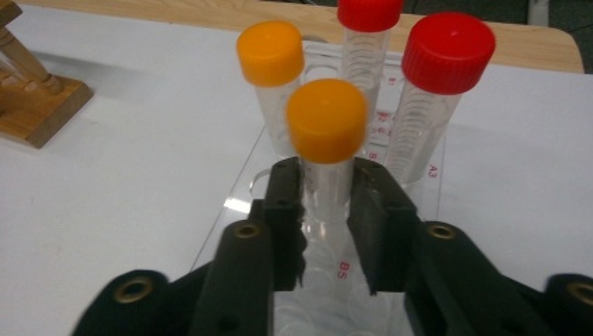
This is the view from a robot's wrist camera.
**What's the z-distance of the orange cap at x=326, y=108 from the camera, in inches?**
2.5in

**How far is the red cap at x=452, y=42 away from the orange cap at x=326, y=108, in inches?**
1.5in

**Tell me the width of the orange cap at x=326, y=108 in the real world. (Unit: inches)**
0.6in

